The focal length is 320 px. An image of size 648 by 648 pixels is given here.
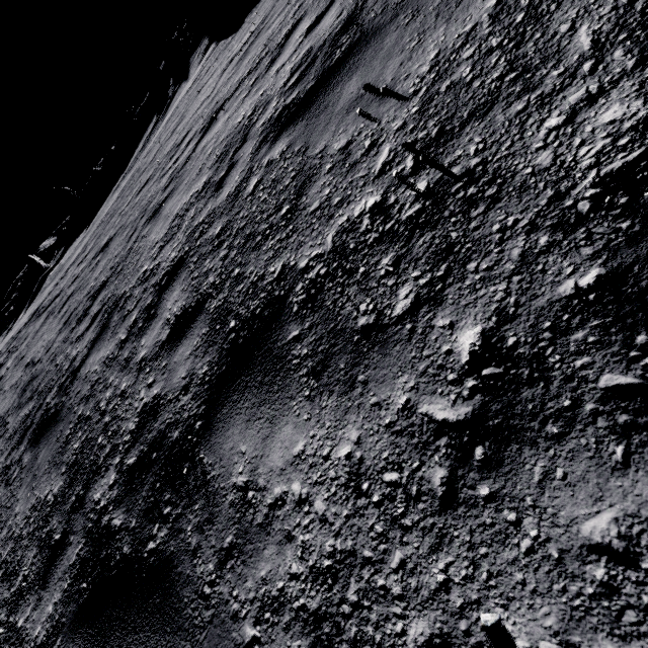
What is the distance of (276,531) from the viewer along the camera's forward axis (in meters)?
1.42

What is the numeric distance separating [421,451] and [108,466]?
2.93 meters

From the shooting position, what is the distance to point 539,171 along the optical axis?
123 cm

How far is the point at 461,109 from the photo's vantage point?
1.65m

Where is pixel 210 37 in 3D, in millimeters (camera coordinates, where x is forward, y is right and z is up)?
(21016, -7388, 18553)

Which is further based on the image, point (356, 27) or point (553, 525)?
point (356, 27)

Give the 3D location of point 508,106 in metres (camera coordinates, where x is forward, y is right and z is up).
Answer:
(1.45, 0.83, 0.97)

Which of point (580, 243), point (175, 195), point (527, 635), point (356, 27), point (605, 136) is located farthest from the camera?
point (175, 195)

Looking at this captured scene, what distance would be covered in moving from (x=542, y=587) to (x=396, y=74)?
107 inches

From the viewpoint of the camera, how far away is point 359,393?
1.40 metres

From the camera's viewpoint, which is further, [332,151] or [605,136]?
[332,151]

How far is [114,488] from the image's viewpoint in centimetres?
261

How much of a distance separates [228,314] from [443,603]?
2070mm

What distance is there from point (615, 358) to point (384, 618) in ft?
3.38

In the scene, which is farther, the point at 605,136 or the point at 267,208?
the point at 267,208

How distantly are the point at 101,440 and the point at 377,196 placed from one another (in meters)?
3.39

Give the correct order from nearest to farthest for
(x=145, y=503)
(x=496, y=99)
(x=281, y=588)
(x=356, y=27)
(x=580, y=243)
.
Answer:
1. (x=580, y=243)
2. (x=281, y=588)
3. (x=496, y=99)
4. (x=145, y=503)
5. (x=356, y=27)

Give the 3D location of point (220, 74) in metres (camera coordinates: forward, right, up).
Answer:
(8.43, -2.70, 6.49)

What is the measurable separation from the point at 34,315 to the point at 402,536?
19.7 m

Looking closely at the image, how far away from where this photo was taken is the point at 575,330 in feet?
3.16

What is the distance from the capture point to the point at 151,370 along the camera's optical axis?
3.04 metres

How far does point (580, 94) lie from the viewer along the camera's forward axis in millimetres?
1239

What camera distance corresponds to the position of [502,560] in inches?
34.5
